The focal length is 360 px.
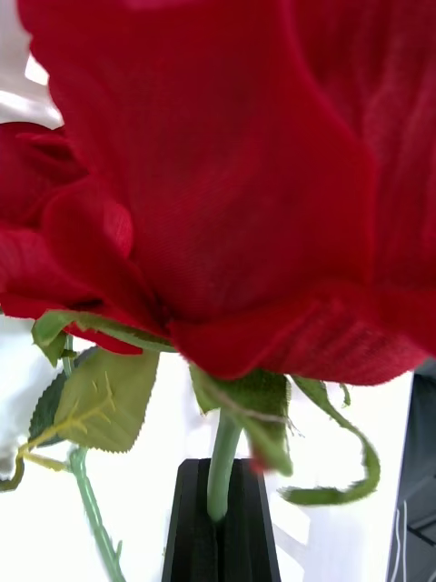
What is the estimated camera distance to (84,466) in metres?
0.177

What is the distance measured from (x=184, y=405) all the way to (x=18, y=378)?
0.090 metres

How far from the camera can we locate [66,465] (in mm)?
171

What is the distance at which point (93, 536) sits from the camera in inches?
7.14

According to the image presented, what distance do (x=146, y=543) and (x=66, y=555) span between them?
0.045m

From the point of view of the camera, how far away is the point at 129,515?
19.2 centimetres

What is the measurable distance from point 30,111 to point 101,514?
7.65 inches

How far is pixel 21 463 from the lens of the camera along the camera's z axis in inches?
6.19

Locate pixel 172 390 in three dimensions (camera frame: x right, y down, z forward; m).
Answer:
(-0.023, 0.055, 0.202)

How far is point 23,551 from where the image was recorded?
0.528 ft

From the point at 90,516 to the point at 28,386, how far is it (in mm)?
78

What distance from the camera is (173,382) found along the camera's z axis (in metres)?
0.202

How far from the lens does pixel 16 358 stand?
155 millimetres

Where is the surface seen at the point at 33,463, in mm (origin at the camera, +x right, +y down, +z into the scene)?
(-83, 78, 162)

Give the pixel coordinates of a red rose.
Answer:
(219, 182)
